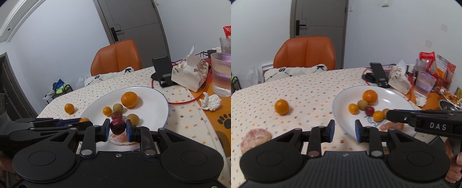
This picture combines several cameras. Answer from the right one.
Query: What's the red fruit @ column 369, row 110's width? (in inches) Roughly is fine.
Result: About 1 in
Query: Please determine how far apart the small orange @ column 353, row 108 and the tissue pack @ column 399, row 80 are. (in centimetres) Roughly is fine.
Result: About 23 cm
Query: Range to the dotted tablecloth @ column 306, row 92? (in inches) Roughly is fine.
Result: About 13 in
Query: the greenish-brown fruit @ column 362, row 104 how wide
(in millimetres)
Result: About 24 mm
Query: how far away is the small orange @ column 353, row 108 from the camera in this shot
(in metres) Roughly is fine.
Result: About 0.25 m
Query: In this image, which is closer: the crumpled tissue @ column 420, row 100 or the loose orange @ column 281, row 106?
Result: The loose orange
